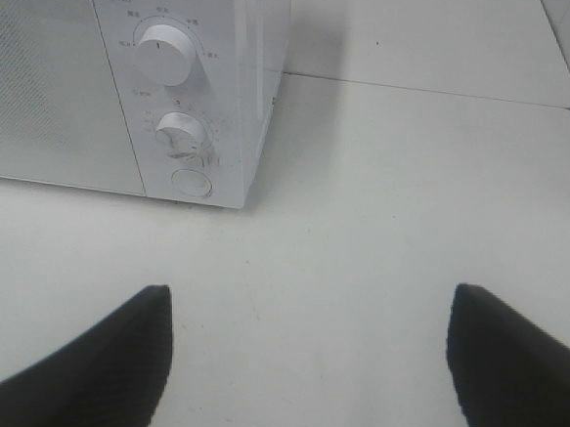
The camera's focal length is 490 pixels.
Starting from the centre of the picture, which direction leads toward the knob at (166, 51), left or right? Answer: left
Swinging the camera to the right, is the round button at (192, 183) lost from view later or earlier than the middle of the current shot? Answer: earlier
Reading the picture as a north-up map, is the round button at (192, 183) further north than the knob at (166, 51)? Answer: no
From the wrist camera's view, on which side of the gripper, right or left, could another object sit without sharing the round button at (192, 183)'s side? Answer: right
